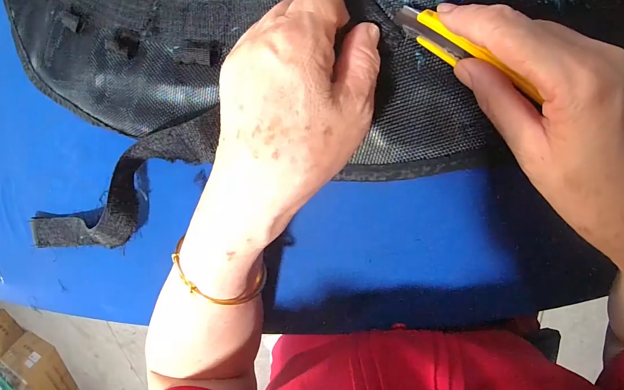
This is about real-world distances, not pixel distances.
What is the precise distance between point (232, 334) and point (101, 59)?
0.832 feet

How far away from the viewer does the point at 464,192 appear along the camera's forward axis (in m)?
0.222

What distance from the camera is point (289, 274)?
27.6 centimetres

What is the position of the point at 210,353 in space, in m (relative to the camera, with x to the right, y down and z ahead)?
(-0.078, 0.120, 0.235)

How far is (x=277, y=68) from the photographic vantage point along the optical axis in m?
0.147

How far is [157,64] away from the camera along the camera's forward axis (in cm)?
23.5

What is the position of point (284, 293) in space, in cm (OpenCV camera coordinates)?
(-2.4, 8.3, 28.3)

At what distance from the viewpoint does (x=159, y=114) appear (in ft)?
0.808

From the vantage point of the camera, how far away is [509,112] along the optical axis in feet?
0.453

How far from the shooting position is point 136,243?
12.11 inches

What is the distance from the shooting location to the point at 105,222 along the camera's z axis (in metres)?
0.251

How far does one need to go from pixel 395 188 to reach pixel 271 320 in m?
0.163

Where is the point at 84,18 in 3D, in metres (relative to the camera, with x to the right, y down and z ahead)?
(-0.213, -0.164, 0.237)

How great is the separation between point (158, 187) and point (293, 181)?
0.568 ft

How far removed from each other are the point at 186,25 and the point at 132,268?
247 mm

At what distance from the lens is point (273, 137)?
15.2 centimetres
